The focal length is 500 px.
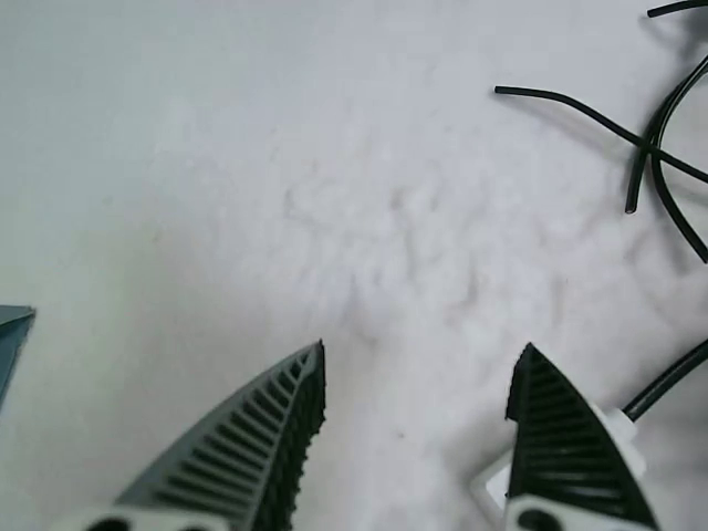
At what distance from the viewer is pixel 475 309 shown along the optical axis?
198mm

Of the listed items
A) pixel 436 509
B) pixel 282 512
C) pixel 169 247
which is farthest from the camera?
pixel 169 247

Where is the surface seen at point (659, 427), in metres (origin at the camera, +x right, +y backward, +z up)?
(0.104, -0.172, -0.056)

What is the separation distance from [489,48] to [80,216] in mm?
219

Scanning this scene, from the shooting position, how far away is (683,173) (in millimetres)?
211

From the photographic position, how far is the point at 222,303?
21.3 centimetres

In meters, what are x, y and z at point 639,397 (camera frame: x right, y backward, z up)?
(0.099, -0.175, -0.046)

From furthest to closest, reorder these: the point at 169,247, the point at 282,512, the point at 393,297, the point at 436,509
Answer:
the point at 169,247
the point at 393,297
the point at 436,509
the point at 282,512

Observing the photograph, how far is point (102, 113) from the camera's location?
0.27 m

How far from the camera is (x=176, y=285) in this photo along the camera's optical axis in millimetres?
219

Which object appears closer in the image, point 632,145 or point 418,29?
point 632,145

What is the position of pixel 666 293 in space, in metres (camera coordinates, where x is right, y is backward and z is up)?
(0.118, -0.191, -0.011)

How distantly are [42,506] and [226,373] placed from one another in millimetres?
81

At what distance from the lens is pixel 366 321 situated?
20.1 cm

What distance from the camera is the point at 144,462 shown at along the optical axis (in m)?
0.19

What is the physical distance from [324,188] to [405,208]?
3.9 cm

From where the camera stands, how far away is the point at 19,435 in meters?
0.20

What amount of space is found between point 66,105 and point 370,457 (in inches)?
9.69

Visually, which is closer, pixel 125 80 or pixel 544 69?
pixel 544 69

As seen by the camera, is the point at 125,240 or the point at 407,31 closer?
the point at 125,240

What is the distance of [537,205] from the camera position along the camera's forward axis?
0.21 m

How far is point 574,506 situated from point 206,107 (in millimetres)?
245

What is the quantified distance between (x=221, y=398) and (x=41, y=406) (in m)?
0.08
